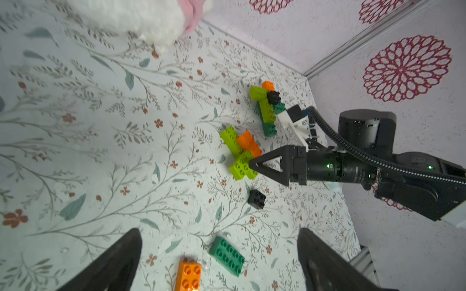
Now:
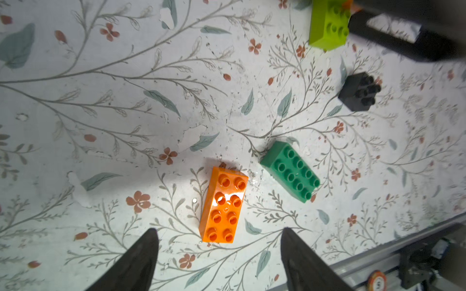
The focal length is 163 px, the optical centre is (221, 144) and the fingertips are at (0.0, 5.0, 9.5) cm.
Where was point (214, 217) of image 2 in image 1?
out of view
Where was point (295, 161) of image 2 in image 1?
[228, 248]
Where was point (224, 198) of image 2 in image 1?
[188, 283]
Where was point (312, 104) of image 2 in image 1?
[234, 209]
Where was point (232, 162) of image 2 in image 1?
[191, 256]
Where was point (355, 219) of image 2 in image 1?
[277, 284]
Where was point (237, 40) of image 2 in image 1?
[191, 182]
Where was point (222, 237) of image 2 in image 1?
out of view
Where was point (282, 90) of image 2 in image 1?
[216, 204]
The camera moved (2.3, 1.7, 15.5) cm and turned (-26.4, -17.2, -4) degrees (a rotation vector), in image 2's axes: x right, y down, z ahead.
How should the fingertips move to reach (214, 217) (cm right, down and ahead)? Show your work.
Same point in image 1: out of view, so can't triangulate
Depth ≈ 14.5 cm
Right of the camera ≈ -0.7 cm
Down from the camera ≈ 6.1 cm
From the fingertips = (right, down, depth) - fingertips = (-0.7, 6.1, 14.5) - (0.0, 5.0, 9.5) = (-0.7, 1.1, 5.0) cm
Between the fingers? no
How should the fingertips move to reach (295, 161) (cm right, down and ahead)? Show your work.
Same point in image 1: (228, 248)
Lens distortion: small
With the camera's turn undone = (228, 248) rotated by (26.4, 17.2, 4) degrees = (271, 166)
Shift in x = 271 - 295 = -24 px
Pixels from centre = 271 - 221 = 50 px
Depth = (focal length · move right - pixels from centre · move ahead) / shift = (163 · 2.3 - 50 · 15.5) / (-24) = (374.9 - 775) / (-24) = -400.1 / (-24) = 16.7 cm
Right of the camera = (x - centre x) · depth / focal length = (295 - 221) · 16.7 / 163 = 7.6 cm
Down from the camera = (y - centre y) · depth / focal length = (161 - 144) · 16.7 / 163 = 1.7 cm
From the fingertips = (right, down, depth) - fingertips = (7.6, 1.7, 16.7) - (0.0, 5.0, 9.5) = (7.6, -3.3, 7.2) cm
Between the fingers? no
